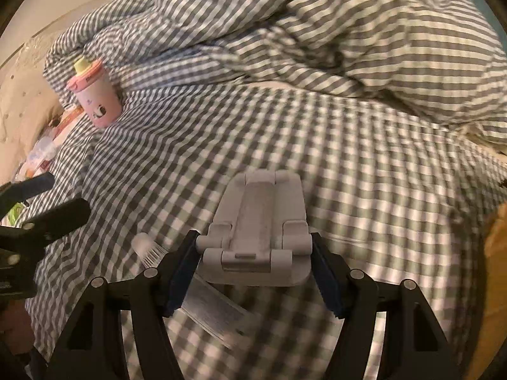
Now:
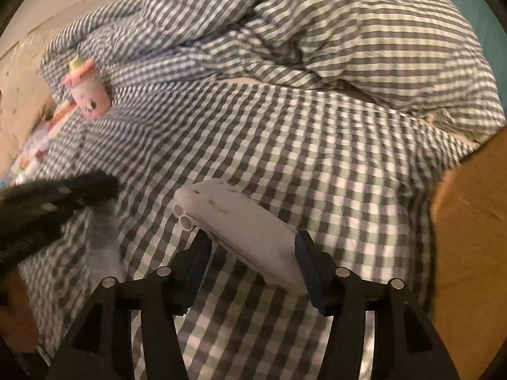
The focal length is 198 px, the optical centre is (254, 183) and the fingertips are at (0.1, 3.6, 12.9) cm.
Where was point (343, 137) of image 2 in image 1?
[393, 156]
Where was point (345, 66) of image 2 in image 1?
[393, 75]
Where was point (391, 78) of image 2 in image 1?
[437, 91]
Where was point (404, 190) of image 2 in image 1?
[455, 216]
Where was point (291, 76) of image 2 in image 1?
[330, 82]
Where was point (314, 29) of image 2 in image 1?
[358, 31]
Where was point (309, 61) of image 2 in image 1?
[350, 66]
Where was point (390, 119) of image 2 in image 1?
[434, 135]
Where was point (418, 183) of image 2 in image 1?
[464, 207]
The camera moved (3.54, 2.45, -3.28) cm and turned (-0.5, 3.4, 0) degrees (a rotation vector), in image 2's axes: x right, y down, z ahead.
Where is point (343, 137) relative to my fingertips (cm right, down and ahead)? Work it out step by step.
Same point in image 1: (393, 156)
Lens distortion: too large to triangulate
Estimated depth: about 21.8 cm
Right of the camera: about 10.8 cm
Down from the camera: about -5.6 cm
Offset = (right, down, depth) - fingertips = (10.8, -5.6, 21.8) - (0.1, 3.6, 12.9) = (10.7, -9.2, 8.9) cm
Would the fingertips close on that exact spot? no
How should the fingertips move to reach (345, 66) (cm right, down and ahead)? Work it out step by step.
Same point in image 1: (393, 75)
Lens distortion: too large to triangulate
Estimated depth: about 21.2 cm
Right of the camera: about 12.4 cm
Down from the camera: about -15.9 cm
Offset = (right, down, depth) - fingertips = (12.4, -15.9, 21.2) - (0.1, 3.6, 12.9) = (12.3, -19.5, 8.3) cm
Would the fingertips close on that exact spot? no
